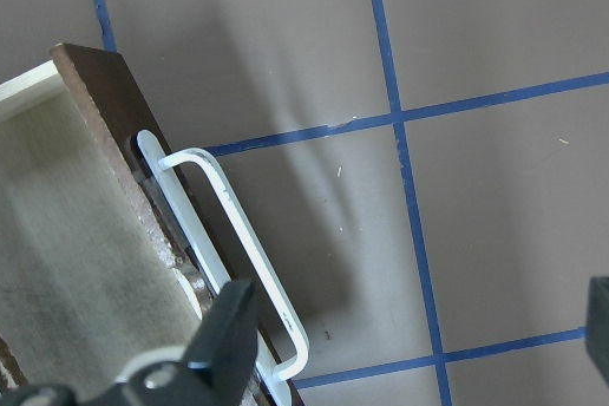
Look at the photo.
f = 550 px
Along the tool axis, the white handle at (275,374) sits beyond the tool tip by 0.184 m.
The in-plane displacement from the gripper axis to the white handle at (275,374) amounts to 0.087 m left and 0.149 m down.
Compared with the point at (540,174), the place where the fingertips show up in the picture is lower.
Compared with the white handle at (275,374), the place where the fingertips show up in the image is higher.
